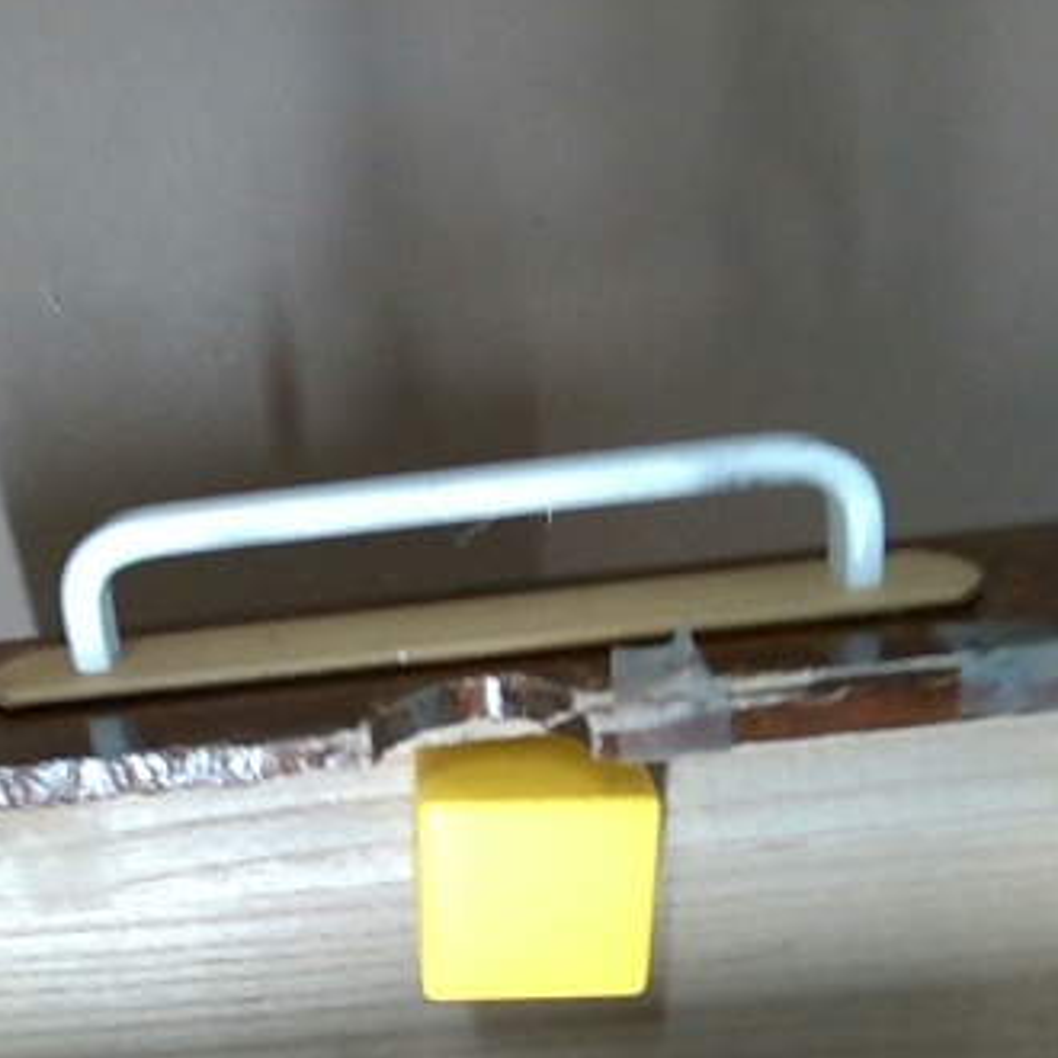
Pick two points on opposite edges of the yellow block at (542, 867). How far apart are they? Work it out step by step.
True size: about 5.1 cm
Endpoints: (415, 867), (658, 867)
Size in pixels = 658 - 415 = 243 px
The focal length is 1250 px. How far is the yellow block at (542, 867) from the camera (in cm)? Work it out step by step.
Depth = focal length * true size / size in pixels = 1250 * 5.1 / 243 = 26.2 cm
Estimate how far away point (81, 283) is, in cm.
37.0
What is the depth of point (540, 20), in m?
0.34
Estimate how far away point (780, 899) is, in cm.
31.6
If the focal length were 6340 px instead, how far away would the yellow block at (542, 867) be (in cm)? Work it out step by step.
Depth = focal length * true size / size in pixels = 6340 * 5.1 / 243 = 133.1 cm
